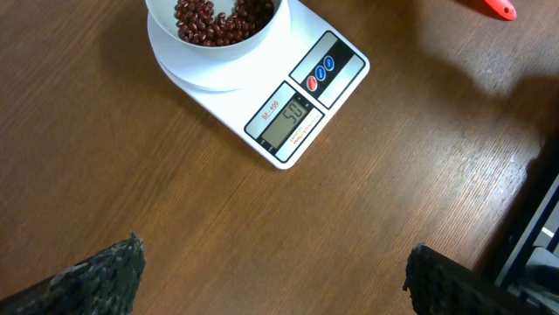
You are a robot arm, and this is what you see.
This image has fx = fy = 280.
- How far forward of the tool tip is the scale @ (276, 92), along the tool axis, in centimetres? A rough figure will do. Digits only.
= 22
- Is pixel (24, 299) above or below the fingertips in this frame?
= below
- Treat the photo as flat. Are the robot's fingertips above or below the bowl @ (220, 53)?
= below
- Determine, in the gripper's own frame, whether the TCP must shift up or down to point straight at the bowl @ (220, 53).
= up
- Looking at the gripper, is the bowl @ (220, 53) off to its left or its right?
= left
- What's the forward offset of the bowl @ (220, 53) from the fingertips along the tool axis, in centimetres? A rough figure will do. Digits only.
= 19
